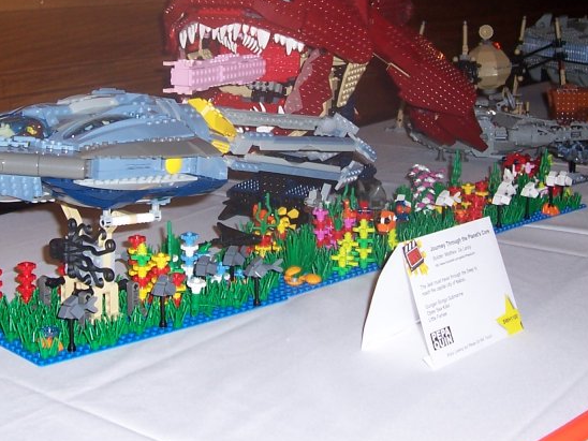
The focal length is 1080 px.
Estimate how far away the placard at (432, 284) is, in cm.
85.7
